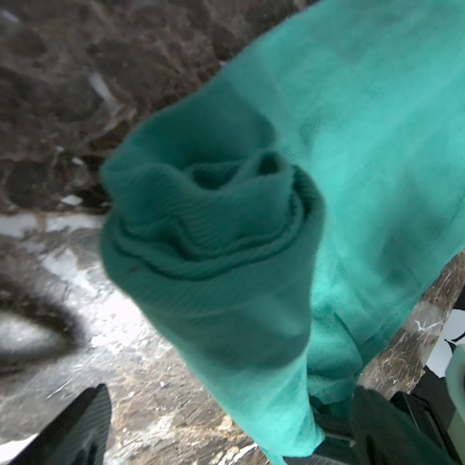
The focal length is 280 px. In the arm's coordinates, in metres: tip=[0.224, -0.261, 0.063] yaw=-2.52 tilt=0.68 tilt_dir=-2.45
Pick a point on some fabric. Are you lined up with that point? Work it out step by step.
Fabric: pixel (389, 108)
Where the gripper would land, going straight down: (171, 325)
Offset right in the image ~ 0.100 m
Offset up in the image ~ 0.085 m
Image right, in the arm's axes = (cos(yaw), sin(yaw)) = (cos(-2.52), sin(-2.52)) = (-0.813, -0.582)
Image up, in the arm's axes = (-sin(yaw), cos(yaw)) = (0.582, -0.813)
Move = offset right * image right + offset up * image up = 0.100 * (-0.813, -0.582) + 0.085 * (0.582, -0.813) = (-0.032, -0.127) m
New position = tip + move = (0.224, -0.261) + (-0.032, -0.127) = (0.192, -0.388) m
Length of the move = sqrt((-0.032)**2 + (-0.127)**2) = 0.131 m
Lined up (within 0.02 m)? 0.131 >= 0.02, so no
